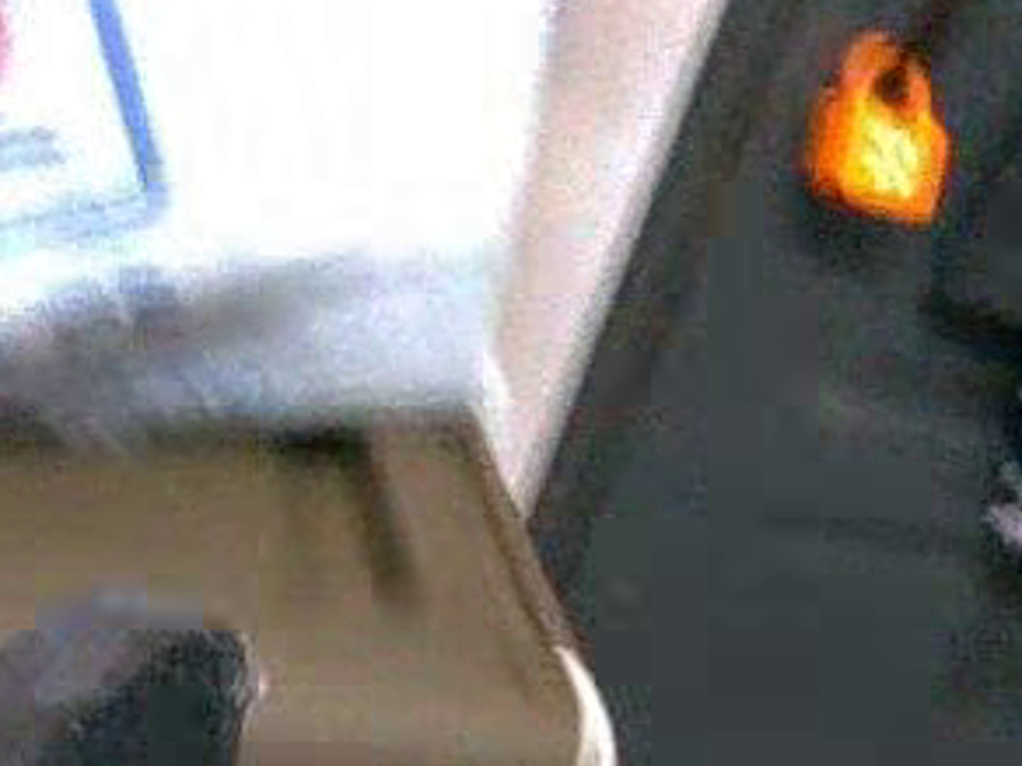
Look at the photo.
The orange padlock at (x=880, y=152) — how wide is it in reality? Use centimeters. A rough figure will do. 8 centimeters
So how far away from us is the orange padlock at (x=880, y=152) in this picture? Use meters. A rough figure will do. I'd estimate 0.77 meters.
